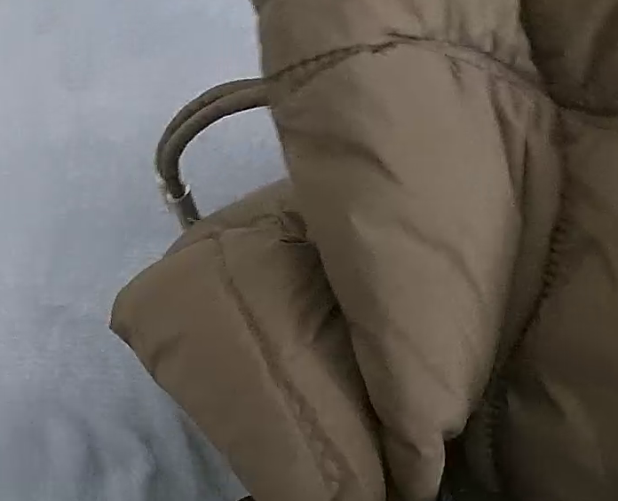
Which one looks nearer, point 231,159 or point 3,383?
point 3,383

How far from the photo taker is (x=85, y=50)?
29.6 centimetres

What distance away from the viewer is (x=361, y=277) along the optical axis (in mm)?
82

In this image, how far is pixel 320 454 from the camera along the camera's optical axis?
8.0 cm

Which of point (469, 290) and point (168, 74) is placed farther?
point (168, 74)

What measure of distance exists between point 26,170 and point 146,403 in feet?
0.433

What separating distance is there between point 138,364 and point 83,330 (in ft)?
0.094

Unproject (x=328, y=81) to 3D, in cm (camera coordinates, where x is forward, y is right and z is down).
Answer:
(8.3, 0.3, -2.7)

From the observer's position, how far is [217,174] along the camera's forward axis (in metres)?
0.263

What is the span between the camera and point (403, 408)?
84 mm

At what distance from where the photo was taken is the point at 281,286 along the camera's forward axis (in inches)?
3.54

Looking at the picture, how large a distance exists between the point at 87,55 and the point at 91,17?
0.039 m

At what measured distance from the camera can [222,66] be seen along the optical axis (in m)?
0.322

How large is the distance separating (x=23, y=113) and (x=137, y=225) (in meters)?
0.099

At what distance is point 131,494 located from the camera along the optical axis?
0.609 feet

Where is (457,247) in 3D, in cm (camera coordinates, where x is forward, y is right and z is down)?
(8.6, 2.4, -0.1)

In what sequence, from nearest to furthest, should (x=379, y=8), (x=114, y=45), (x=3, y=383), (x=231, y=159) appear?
(x=379, y=8)
(x=3, y=383)
(x=231, y=159)
(x=114, y=45)
